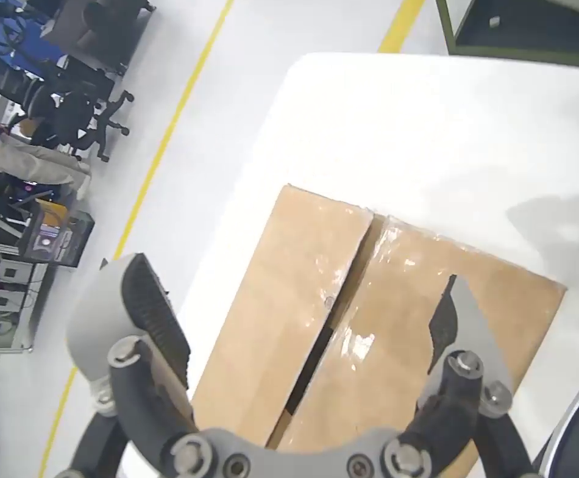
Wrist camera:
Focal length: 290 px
The range from the camera to the spot at pixel (86, 277) is 238 cm.
Along the camera's viewing axis, the spot at pixel (493, 241) is 32 cm out.
Along the camera's viewing axis, the spot at pixel (70, 263) is 249 cm out.
